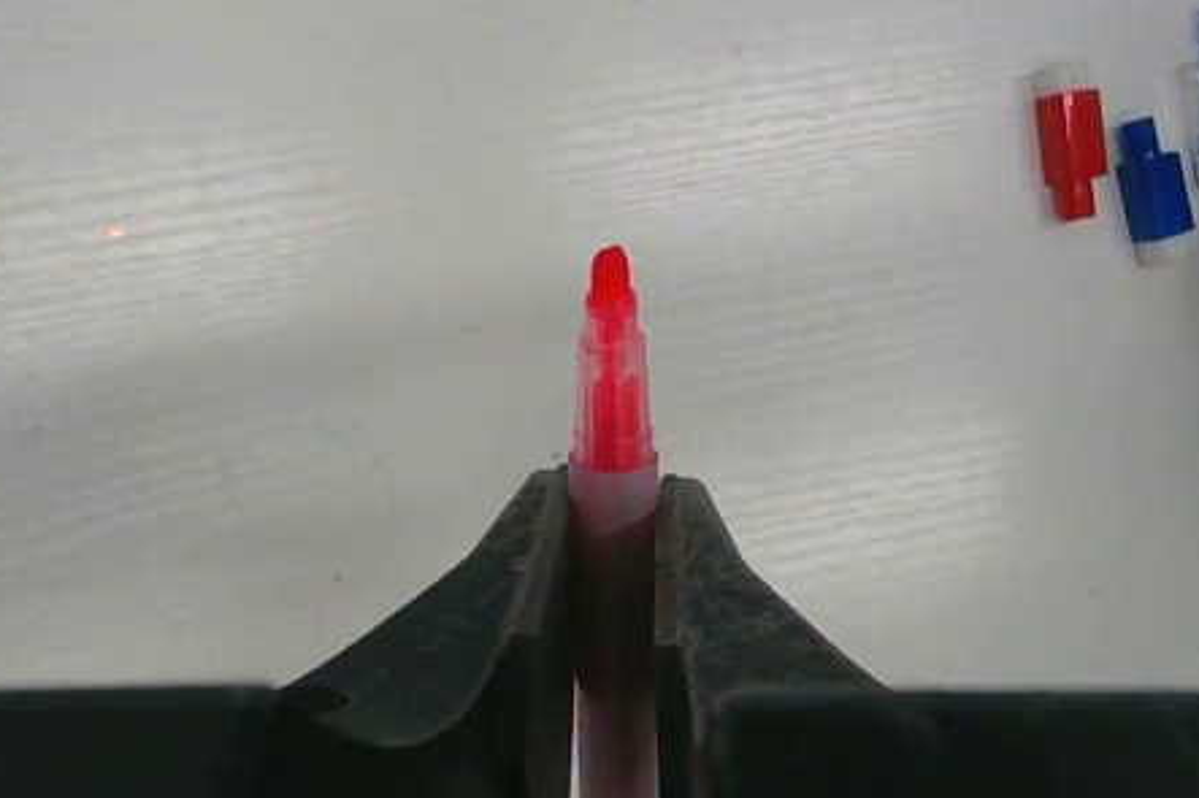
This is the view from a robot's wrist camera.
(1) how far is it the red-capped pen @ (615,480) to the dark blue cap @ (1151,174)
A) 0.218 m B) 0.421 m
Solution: A
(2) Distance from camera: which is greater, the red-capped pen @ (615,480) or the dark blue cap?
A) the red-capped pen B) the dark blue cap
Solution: B
